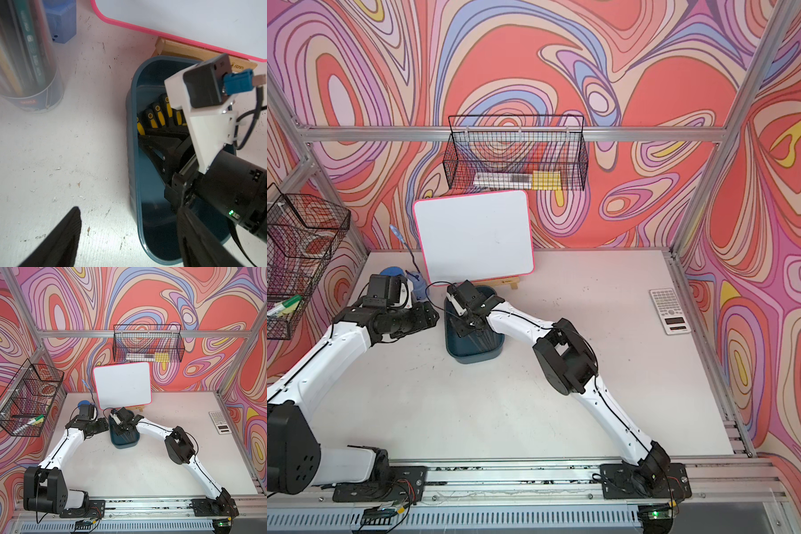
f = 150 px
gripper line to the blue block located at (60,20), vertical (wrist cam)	11.8cm up
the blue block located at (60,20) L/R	left
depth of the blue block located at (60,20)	17.7cm
